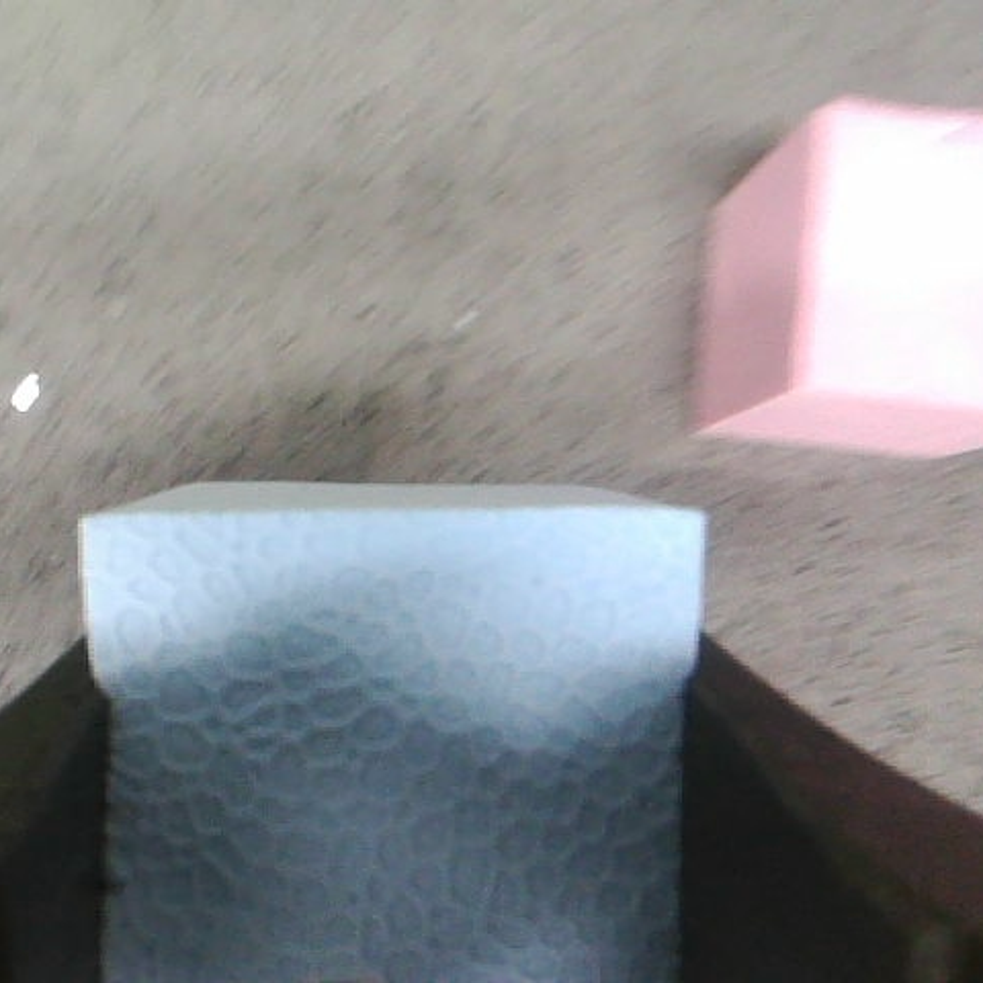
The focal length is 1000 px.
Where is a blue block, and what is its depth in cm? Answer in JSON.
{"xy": [396, 701], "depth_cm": 9.4}
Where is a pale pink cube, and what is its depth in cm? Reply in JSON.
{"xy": [873, 297], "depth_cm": 20.2}
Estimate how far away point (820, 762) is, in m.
0.082
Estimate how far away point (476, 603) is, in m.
0.095
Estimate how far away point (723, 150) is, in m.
0.268
